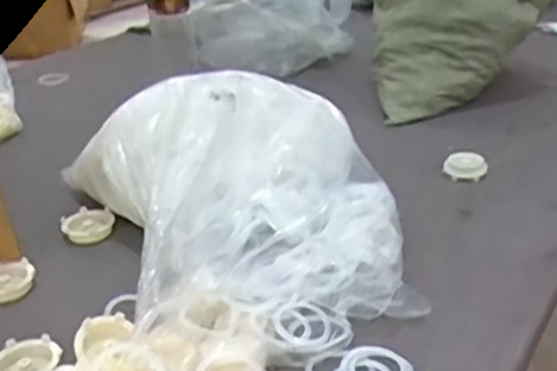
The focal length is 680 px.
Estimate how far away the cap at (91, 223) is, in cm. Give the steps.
Opposite edges: (60, 224), (114, 224)
True size ≈ 6.5 cm
Size in pixels = 114 - 60 = 54 px
Depth = focal length * true size / size in pixels = 680 * 6.5 / 54 = 81.9 cm
